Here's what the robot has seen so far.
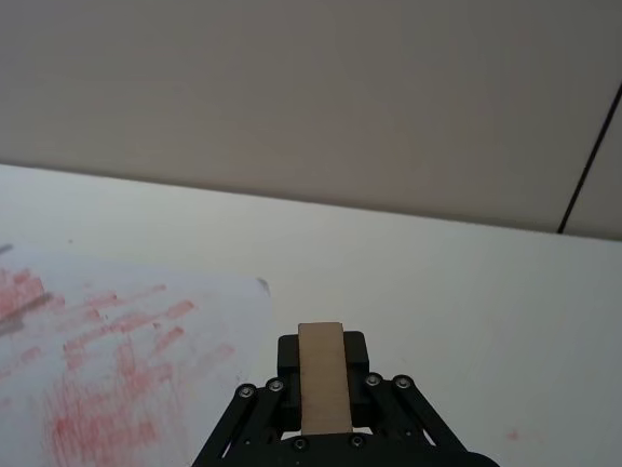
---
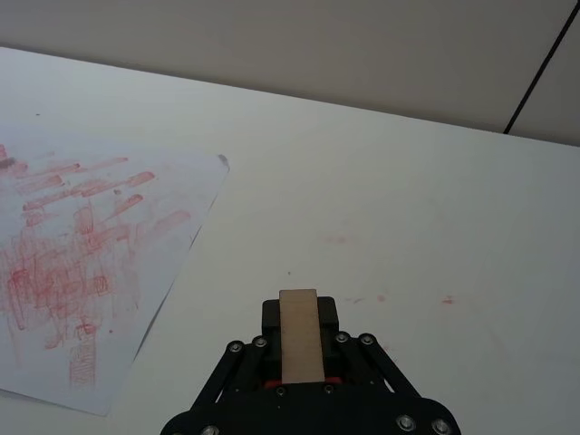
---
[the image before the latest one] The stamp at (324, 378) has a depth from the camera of 15 centimetres.
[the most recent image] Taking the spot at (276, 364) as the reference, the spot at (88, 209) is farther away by 13 centimetres.
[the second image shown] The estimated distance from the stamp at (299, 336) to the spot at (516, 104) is 37 centimetres.
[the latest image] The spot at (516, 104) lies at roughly 37 centimetres from the camera.
